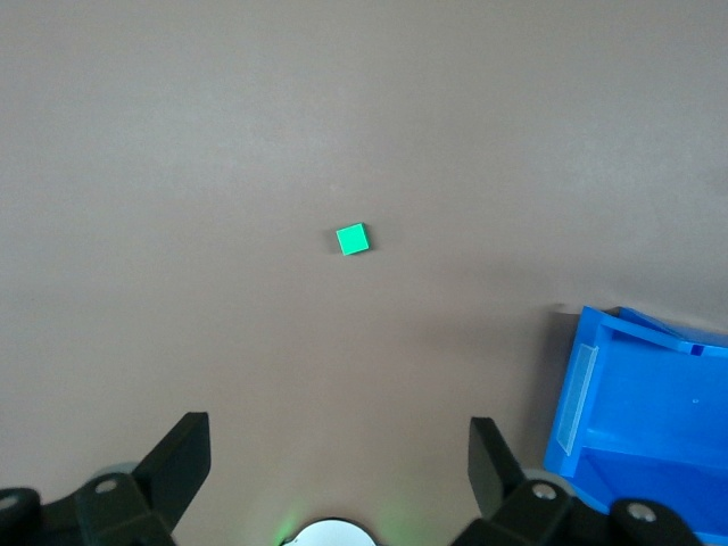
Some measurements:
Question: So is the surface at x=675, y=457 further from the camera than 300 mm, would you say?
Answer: yes

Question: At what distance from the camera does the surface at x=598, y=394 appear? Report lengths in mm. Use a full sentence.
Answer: As far as I can tell, the surface at x=598, y=394 is 630 mm from the camera.

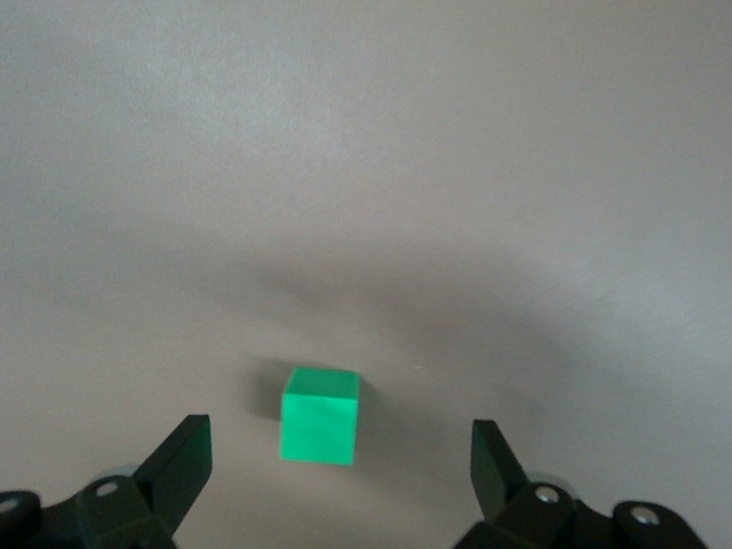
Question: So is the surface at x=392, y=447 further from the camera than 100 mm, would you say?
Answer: yes

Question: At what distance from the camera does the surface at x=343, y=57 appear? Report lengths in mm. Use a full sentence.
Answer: As far as I can tell, the surface at x=343, y=57 is 200 mm from the camera.

